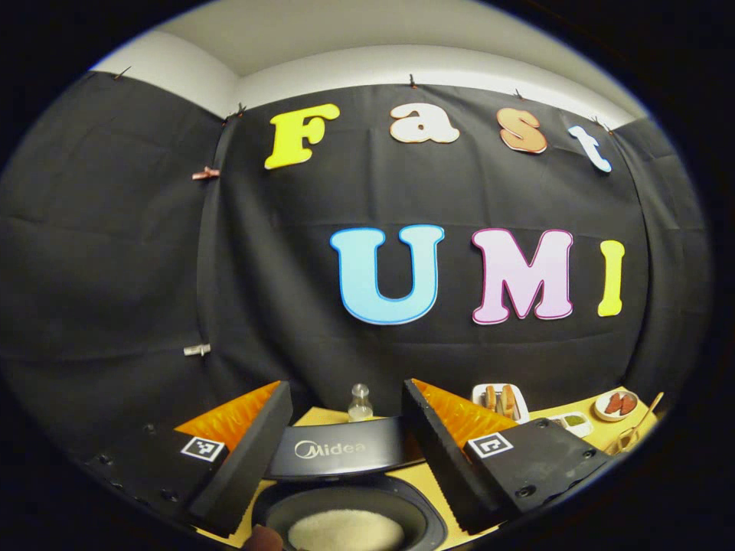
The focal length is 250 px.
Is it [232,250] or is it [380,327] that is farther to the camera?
[232,250]

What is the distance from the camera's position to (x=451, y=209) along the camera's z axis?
662 millimetres

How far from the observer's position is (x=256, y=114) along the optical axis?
0.82m

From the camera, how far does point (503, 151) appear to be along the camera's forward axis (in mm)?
636

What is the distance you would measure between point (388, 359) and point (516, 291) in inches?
17.00

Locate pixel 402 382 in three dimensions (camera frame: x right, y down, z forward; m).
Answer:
(0.108, 0.350, 0.645)

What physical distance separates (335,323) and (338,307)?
0.05m

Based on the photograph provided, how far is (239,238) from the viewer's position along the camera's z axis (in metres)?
0.74

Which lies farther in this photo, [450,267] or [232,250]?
[232,250]

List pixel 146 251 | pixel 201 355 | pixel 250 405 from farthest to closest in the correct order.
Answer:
pixel 201 355 > pixel 146 251 > pixel 250 405

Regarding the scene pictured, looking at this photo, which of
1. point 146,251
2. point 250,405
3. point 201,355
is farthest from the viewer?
point 201,355

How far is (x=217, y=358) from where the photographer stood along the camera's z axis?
0.68m

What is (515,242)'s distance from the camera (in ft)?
2.04

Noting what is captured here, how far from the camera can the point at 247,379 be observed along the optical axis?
0.68m

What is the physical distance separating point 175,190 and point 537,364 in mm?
1351

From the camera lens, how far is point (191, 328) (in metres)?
0.64

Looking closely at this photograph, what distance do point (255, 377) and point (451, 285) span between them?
697 mm

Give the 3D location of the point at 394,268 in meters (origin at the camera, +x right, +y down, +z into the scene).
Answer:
(0.076, -0.021, 0.678)

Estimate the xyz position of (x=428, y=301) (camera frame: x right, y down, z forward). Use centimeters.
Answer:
(16.8, 8.1, 65.4)

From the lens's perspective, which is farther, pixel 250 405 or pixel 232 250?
pixel 232 250

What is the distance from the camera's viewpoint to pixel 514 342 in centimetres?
60.2

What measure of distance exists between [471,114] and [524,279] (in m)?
0.69

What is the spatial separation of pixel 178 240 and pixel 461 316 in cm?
92.3
